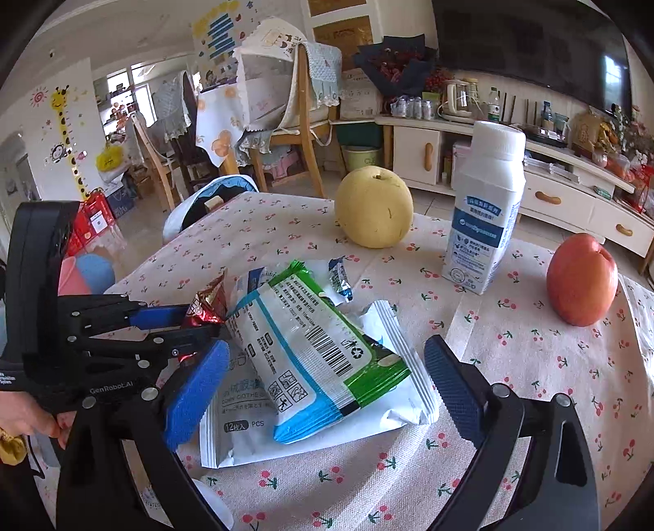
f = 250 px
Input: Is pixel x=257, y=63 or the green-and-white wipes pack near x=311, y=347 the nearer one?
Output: the green-and-white wipes pack near x=311, y=347
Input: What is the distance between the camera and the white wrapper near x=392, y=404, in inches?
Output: 4.5 inches
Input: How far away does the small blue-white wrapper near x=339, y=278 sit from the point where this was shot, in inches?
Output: 6.9 inches
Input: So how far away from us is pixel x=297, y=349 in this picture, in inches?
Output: 4.7 inches
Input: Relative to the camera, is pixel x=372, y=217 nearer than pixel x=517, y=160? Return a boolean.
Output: false
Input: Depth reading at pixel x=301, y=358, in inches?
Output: 4.5 inches
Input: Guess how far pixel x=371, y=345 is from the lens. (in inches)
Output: 4.4 inches
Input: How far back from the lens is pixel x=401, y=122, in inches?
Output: 40.3 inches
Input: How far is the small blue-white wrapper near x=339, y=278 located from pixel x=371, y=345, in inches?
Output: 2.8 inches
